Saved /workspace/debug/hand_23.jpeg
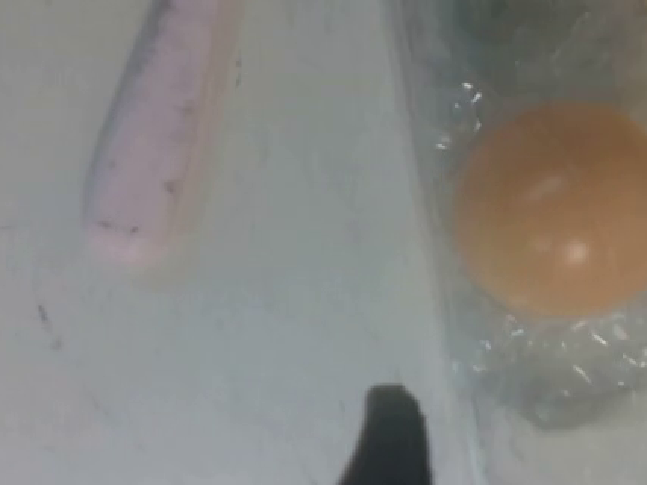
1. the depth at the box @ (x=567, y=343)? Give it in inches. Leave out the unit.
8.7
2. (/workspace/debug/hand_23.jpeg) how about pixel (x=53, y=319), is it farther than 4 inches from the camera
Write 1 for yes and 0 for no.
1
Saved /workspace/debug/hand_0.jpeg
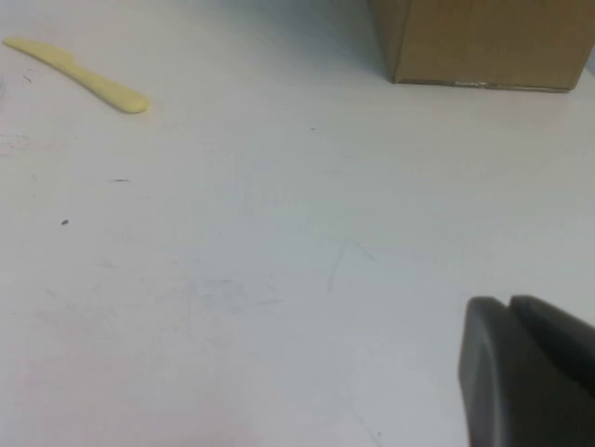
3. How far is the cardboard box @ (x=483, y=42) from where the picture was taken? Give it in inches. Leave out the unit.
17.6
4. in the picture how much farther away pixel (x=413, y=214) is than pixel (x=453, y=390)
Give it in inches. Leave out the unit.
3.7
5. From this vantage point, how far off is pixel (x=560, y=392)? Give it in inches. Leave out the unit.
3.0
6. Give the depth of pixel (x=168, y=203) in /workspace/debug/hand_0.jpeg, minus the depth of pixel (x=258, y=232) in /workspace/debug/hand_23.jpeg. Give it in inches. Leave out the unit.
4.7
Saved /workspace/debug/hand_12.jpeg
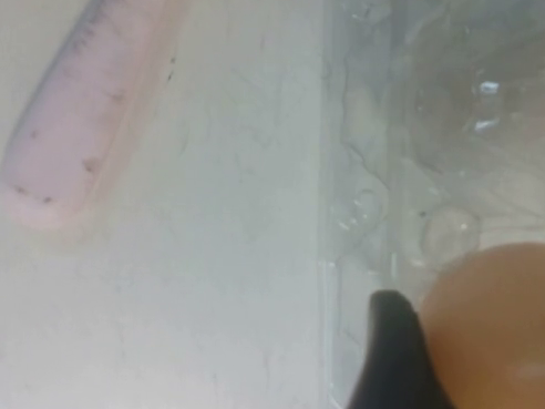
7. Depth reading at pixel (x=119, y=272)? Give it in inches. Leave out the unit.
7.2
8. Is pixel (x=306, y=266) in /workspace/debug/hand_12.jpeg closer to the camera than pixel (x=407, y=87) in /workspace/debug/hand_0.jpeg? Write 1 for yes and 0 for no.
1
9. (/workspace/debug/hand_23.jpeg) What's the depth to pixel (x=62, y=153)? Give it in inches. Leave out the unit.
8.8
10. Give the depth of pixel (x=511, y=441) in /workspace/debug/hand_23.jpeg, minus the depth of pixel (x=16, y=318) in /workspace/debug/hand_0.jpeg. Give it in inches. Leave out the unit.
-1.7
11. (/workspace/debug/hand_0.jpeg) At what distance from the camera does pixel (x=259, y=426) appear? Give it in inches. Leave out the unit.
9.2
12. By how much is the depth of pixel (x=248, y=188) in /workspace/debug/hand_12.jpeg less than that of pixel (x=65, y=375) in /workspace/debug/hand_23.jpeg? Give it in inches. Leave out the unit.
1.8
